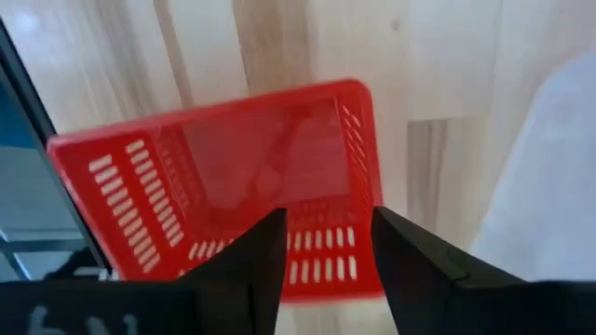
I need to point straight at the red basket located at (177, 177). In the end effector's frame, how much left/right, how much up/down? left: 0.096 m / down: 0.020 m
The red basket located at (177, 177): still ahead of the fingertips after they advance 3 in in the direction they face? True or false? true
